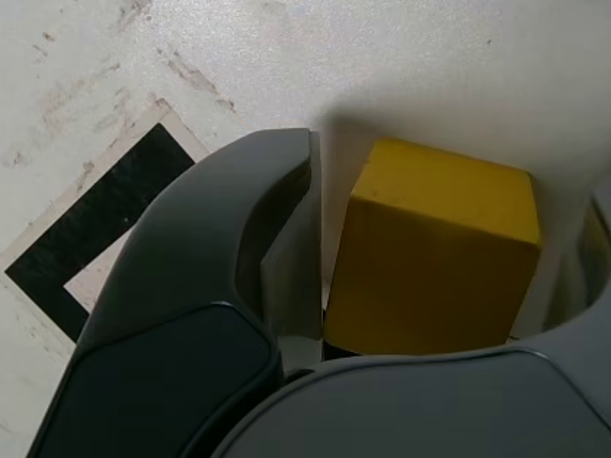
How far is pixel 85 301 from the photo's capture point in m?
0.21

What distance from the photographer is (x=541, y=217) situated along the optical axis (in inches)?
5.80

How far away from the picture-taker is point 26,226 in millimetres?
198

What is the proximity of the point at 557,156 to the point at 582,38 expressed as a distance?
0.03 meters

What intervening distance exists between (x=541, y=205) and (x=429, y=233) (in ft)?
0.16

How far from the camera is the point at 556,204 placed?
0.14 meters

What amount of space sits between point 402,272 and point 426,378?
5.5 cm

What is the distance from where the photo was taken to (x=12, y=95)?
17.4 cm

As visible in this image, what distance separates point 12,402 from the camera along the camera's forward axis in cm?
24.8

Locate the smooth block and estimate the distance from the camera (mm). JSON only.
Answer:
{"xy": [434, 259], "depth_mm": 115}

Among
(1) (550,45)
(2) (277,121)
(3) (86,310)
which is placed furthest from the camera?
(3) (86,310)

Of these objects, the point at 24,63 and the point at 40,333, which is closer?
the point at 24,63

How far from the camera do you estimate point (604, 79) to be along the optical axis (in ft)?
0.42

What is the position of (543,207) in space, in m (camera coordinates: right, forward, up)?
(0.061, 0.146, 0.006)

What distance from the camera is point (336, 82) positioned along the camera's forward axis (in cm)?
14.6

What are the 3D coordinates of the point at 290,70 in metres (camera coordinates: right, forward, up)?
(-0.004, 0.147, 0.042)

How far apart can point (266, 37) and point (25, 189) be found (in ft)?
0.34
